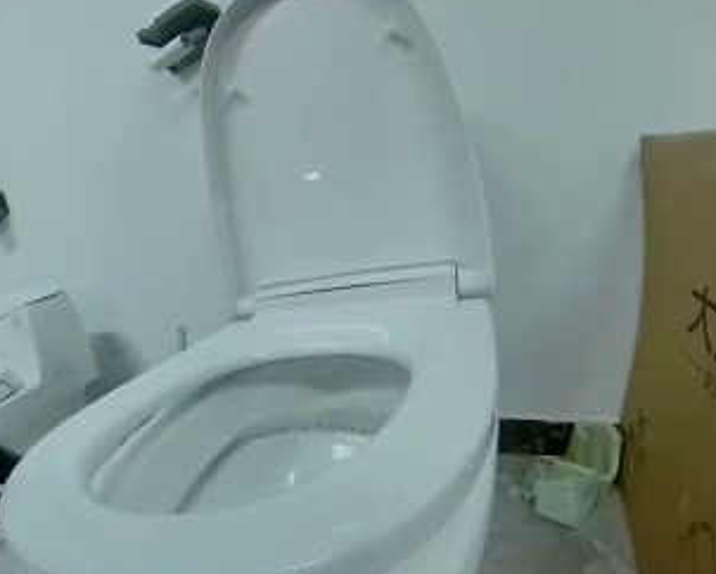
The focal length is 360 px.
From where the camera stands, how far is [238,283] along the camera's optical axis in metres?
0.59

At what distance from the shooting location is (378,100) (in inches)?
20.97

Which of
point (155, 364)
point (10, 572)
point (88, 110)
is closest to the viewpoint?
point (10, 572)

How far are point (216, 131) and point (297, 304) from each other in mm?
315

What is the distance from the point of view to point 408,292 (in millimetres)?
512

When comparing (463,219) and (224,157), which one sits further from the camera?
(224,157)

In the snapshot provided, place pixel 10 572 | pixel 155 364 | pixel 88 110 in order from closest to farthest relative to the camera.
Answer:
pixel 10 572, pixel 88 110, pixel 155 364

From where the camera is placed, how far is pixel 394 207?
1.769 feet

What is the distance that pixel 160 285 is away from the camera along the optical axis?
97.3 cm

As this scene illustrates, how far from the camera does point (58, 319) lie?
0.81m

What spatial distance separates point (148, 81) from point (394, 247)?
30.89 inches

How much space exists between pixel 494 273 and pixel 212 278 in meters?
0.71

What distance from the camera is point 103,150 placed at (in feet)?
2.94

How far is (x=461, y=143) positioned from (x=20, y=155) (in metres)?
1.42

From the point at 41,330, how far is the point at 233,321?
2.256 ft

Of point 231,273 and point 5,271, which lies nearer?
point 231,273

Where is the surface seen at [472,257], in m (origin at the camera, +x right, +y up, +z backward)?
(0.146, 0.040, -0.496)

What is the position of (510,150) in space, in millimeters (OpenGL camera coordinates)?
(285, 254, -708)

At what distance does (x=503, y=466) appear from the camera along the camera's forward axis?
78.2cm

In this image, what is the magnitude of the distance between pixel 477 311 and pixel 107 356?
1276 mm

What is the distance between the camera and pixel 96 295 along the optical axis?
3.446 ft

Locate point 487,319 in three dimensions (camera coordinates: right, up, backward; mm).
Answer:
(136, -29, -401)

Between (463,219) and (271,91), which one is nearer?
(463,219)
